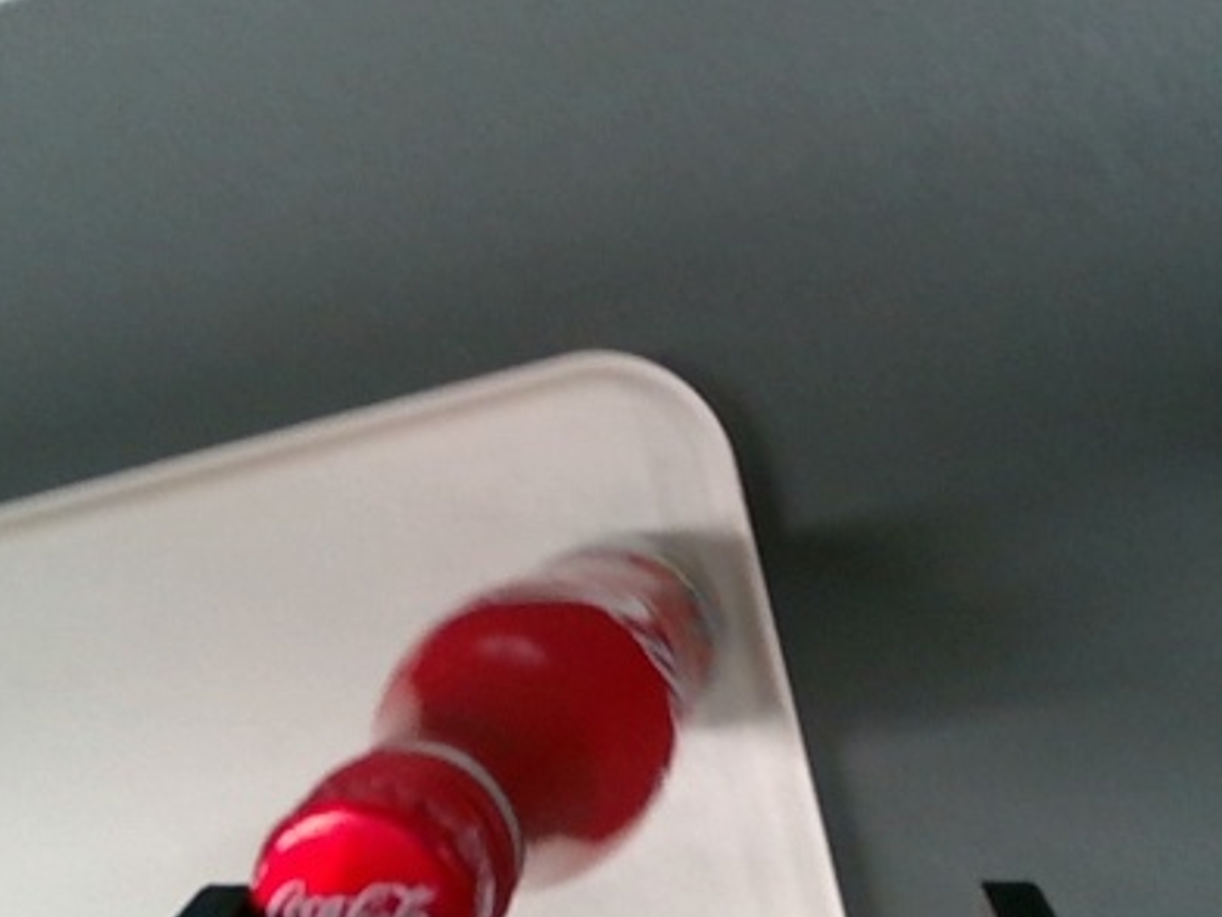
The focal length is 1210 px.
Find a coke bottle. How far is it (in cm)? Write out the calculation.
Position in the image: (528, 718)
Edge pixels: (391, 685), (572, 865)
Size in pixels = sqrt((572 - 391)**2 + (865 - 685)**2) = 255 px
Actual size ~ 3.9 cm
Depth = focal length * actual size / size in pixels = 1210 * 3.9 / 255 = 18.5 cm
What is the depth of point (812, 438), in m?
0.308
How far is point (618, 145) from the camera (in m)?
0.309
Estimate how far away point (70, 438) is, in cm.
33.0
